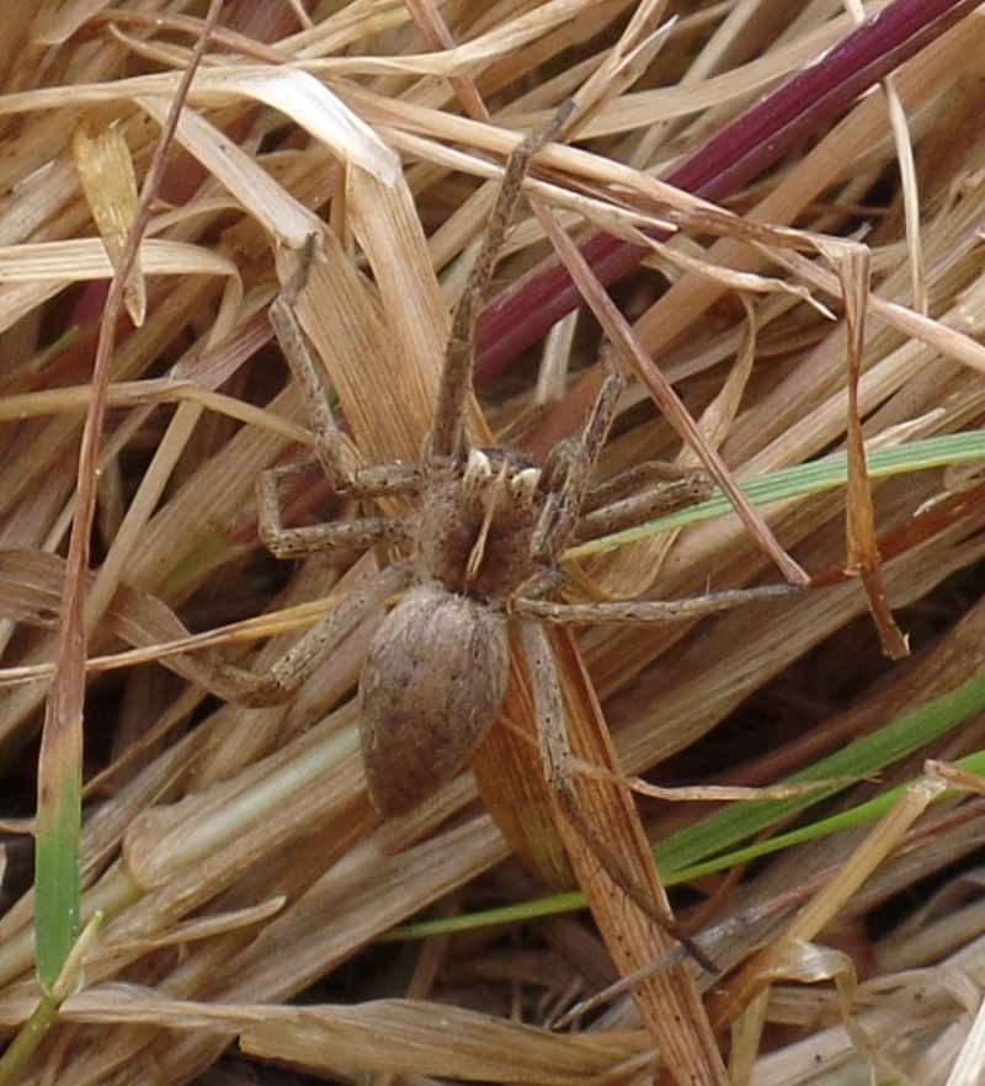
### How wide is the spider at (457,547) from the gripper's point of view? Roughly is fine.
2 cm

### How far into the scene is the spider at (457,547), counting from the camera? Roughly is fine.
8 cm

